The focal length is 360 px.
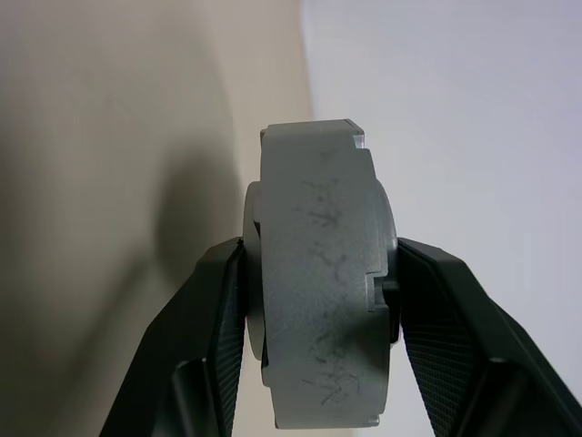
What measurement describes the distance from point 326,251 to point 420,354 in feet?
0.107

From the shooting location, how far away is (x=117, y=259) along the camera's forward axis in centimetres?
9.3

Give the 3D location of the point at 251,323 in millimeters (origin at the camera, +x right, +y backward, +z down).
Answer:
(-10, -91, 26)

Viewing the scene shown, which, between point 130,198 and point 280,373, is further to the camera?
point 130,198

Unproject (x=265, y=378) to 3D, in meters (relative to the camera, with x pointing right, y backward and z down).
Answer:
(-0.006, -0.079, 0.035)

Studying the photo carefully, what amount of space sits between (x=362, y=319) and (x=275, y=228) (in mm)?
27

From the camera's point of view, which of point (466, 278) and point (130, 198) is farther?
point (130, 198)

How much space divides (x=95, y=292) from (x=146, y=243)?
2.4cm

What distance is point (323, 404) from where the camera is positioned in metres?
0.081

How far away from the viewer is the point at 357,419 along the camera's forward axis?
8.3cm

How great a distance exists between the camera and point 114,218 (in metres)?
0.094

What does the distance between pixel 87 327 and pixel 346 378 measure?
6.1 centimetres

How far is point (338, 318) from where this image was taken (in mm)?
76

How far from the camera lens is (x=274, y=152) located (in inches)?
3.53

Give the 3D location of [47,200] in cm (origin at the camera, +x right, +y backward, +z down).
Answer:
(-5.3, -7.6, -0.4)

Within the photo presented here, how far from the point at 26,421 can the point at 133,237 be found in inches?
1.87

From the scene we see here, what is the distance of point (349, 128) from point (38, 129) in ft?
0.248

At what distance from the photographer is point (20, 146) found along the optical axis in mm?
72

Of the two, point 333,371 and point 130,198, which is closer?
point 333,371

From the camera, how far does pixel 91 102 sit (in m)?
0.092

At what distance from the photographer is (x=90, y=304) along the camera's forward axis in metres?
0.084
